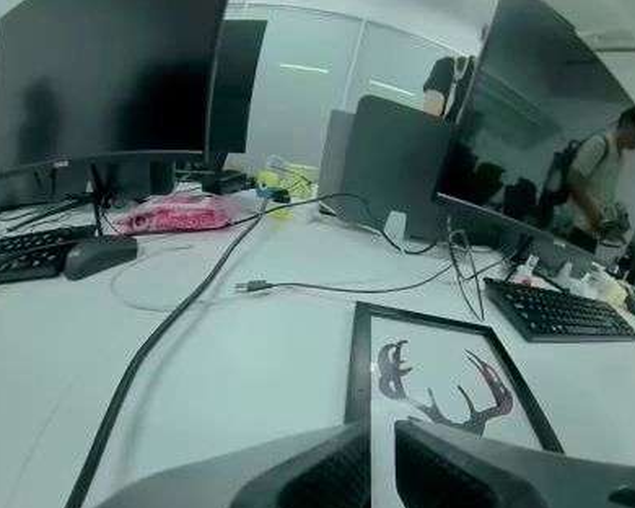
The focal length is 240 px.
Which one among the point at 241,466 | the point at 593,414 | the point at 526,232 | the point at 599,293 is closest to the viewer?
the point at 241,466

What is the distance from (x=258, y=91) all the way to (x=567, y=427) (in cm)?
318.1

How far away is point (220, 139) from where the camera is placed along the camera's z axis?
667 mm

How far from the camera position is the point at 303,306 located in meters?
0.229

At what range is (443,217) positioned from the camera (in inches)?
18.43

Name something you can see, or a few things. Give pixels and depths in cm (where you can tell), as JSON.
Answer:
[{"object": "white table", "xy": [241, 380], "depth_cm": 14.5}, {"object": "dark monitor", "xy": [113, 57]}, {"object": "keyboard", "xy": [564, 311], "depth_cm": 24.9}]

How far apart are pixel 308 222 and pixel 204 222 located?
19.8cm

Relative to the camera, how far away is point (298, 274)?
0.951ft

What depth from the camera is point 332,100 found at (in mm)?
2520

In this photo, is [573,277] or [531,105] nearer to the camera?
[531,105]

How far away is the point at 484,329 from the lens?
0.205 m

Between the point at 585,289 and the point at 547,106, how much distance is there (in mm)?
438

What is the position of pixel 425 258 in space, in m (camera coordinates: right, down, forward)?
(0.190, 0.003, 0.409)

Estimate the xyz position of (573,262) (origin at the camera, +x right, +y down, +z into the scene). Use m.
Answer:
(0.712, -0.014, 0.467)

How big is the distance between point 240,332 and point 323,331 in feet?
0.218

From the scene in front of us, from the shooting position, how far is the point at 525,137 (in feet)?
0.908

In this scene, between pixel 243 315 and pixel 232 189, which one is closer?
pixel 243 315

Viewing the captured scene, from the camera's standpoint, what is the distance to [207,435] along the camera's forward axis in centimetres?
10.8
